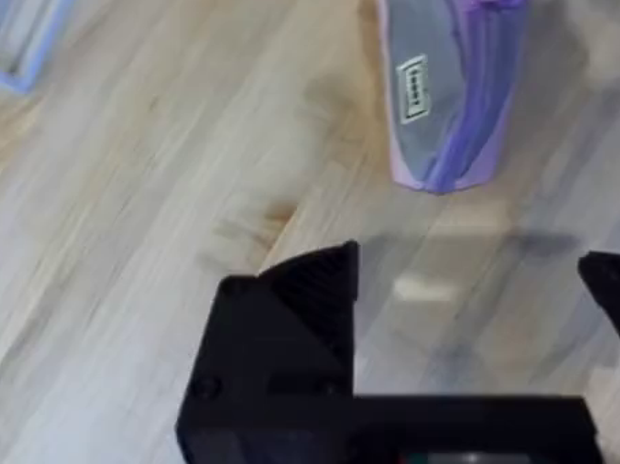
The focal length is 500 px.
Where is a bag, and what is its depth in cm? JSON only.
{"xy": [451, 17], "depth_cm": 27.8}
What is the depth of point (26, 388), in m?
0.376
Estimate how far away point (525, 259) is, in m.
0.341
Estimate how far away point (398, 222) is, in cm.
35.5
